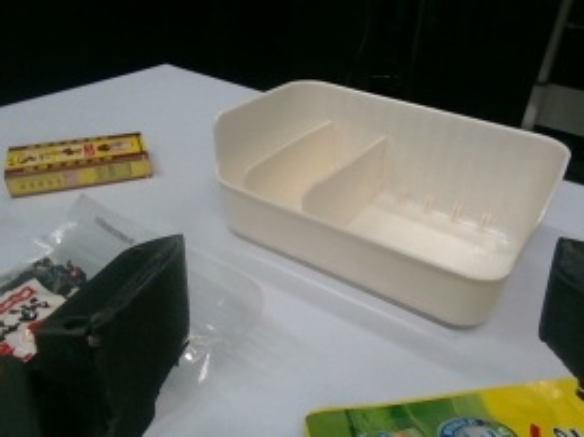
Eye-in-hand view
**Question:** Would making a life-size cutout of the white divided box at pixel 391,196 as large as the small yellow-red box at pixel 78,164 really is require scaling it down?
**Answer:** yes

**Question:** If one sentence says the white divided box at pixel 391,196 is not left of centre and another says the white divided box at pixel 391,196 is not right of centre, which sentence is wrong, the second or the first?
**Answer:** the second

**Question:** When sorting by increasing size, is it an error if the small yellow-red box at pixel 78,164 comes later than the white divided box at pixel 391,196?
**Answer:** yes

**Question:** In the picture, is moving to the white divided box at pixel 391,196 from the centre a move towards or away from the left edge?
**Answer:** away from

